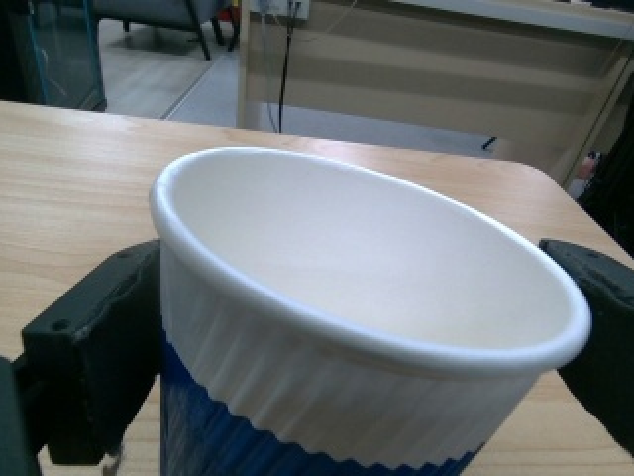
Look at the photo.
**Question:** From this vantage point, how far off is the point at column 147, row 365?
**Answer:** 8 centimeters

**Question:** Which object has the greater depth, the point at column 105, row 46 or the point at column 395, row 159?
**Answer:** The point at column 105, row 46

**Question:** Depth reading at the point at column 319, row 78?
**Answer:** 136 centimeters

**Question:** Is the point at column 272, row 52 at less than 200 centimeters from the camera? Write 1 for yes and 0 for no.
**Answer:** 1

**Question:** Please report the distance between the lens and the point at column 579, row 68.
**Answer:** 133 centimeters

